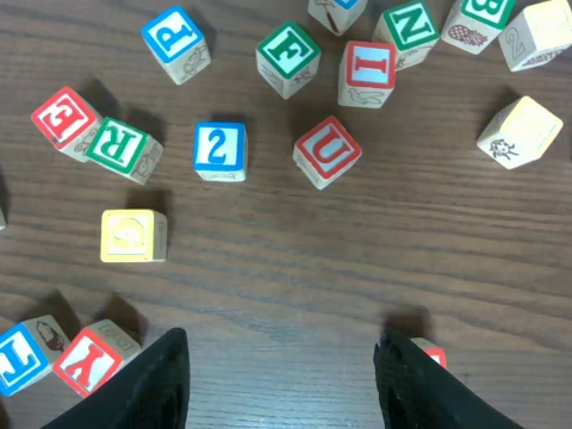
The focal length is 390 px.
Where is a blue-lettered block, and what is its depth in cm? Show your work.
Position in the image: (219, 153)
Opposite edges: (193, 151), (246, 151)
Apparent span = 246 - 193 = 53 px
Real span: about 3.1 cm
Depth = focal length * real span / apparent span = 390 * 3.1 / 53 = 22.8 cm
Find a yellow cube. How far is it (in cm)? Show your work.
Position in the image: (135, 228)
Opposite edges: (101, 236), (166, 236)
Apparent span = 166 - 101 = 65 px
Real span: about 3.7 cm
Depth = focal length * real span / apparent span = 390 * 3.7 / 65 = 22.2 cm
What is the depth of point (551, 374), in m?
0.247
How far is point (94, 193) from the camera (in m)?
0.256
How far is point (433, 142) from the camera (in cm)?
26.4
